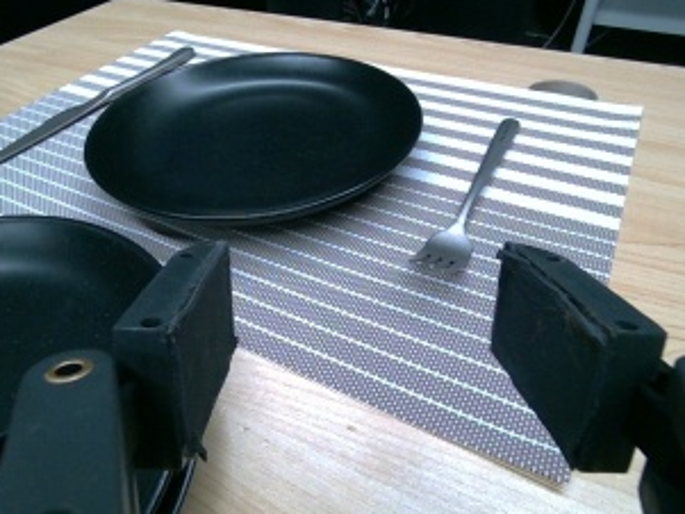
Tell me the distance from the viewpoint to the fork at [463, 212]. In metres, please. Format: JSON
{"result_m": 0.272}
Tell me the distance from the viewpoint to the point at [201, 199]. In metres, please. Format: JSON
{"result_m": 0.280}
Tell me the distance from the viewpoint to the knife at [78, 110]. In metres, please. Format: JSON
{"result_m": 0.385}
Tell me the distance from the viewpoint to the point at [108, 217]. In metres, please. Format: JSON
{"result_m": 0.288}
